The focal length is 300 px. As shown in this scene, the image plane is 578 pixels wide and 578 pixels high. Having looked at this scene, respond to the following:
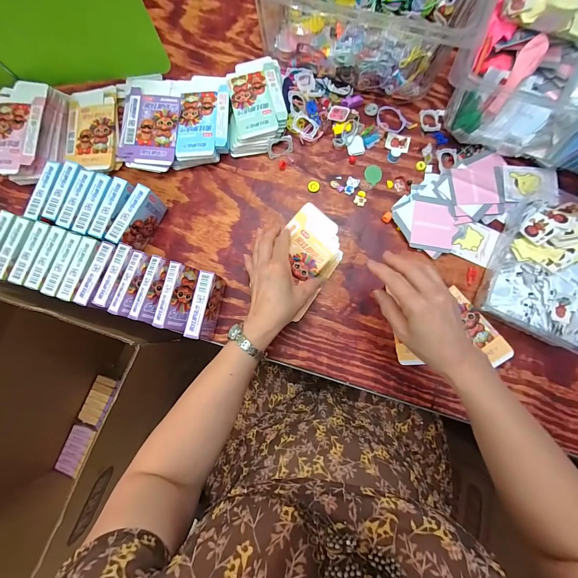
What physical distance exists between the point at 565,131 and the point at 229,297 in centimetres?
57.4

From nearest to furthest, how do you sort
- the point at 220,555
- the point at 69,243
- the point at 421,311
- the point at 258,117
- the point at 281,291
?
the point at 220,555 < the point at 421,311 < the point at 281,291 < the point at 69,243 < the point at 258,117

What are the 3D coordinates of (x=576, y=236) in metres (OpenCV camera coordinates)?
(0.415, -0.076, 0.439)

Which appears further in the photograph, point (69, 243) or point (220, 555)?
point (69, 243)

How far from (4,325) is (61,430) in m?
0.461

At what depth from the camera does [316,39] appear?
20.72 inches

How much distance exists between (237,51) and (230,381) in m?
0.585

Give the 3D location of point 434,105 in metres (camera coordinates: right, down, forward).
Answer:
(0.259, -0.327, 0.542)

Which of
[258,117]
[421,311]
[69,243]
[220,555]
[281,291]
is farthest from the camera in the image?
[258,117]

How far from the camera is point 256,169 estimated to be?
0.518 metres

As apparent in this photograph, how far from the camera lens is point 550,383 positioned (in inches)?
17.74

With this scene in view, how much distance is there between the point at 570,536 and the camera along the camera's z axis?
0.260m

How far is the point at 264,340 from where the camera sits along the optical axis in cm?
36.8

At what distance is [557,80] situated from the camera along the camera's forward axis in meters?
0.482

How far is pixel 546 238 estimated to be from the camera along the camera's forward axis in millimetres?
442

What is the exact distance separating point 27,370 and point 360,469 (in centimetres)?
77.4

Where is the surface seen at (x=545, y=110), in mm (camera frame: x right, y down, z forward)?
(405, -281, 480)

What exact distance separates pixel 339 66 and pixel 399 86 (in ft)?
0.348

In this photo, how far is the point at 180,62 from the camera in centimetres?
56.0

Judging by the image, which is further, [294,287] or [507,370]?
[507,370]

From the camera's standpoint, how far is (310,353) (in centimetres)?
46.2

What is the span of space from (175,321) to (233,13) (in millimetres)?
583

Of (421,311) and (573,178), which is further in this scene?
(573,178)
